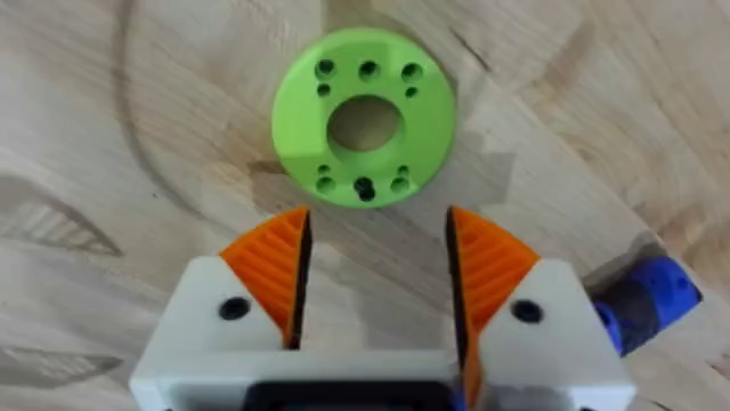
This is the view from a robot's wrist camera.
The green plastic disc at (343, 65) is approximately 8.6 cm in width.
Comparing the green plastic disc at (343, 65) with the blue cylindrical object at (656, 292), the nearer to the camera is the green plastic disc.
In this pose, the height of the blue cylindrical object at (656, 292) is 3.8 cm.
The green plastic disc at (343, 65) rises 2.1 cm from the table.
